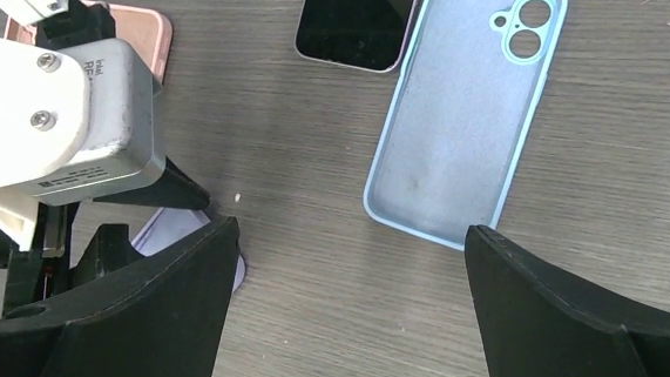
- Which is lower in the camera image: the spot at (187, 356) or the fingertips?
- The spot at (187, 356) is lower in the camera image.
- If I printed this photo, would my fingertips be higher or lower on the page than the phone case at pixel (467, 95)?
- In the photo, the fingertips appear lower than the phone case at pixel (467, 95).
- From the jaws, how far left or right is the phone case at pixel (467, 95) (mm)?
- That's 63 mm right.
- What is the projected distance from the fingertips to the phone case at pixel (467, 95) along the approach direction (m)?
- That'd be 0.117 m.
